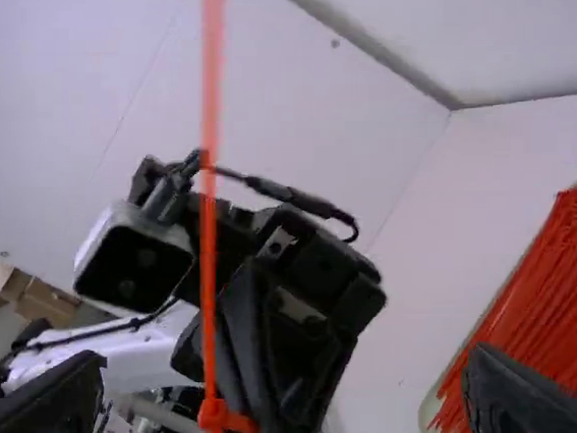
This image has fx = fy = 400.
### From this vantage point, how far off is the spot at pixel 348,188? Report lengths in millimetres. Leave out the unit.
893

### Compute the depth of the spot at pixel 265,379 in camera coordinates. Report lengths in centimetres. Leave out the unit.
14.1

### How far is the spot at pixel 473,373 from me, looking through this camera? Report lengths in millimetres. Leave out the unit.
90

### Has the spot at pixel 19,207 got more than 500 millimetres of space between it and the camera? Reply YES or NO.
YES

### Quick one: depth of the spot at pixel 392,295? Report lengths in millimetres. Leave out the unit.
737

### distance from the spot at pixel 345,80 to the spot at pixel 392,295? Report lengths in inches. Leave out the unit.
17.8

